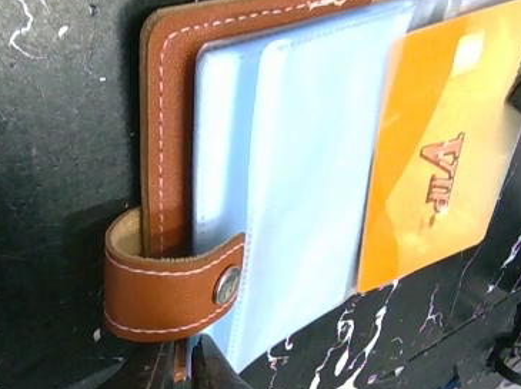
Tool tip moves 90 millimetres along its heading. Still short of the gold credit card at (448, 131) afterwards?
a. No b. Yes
a. No
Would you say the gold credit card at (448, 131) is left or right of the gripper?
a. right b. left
a. right
